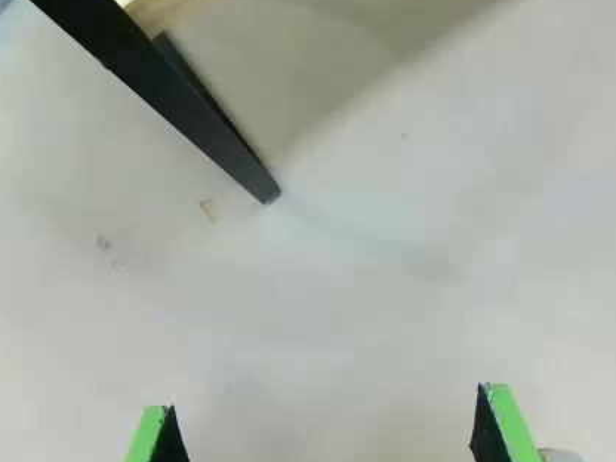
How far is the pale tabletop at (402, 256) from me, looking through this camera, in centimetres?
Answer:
About 24.2 centimetres.
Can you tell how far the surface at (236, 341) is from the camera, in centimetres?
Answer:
About 24.8 centimetres.
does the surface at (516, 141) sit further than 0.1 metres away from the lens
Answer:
Yes.
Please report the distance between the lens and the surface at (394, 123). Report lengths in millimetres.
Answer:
About 253 millimetres.
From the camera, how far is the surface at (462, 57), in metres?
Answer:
About 0.253 metres.
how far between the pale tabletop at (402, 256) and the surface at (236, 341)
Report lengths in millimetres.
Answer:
About 87 millimetres.
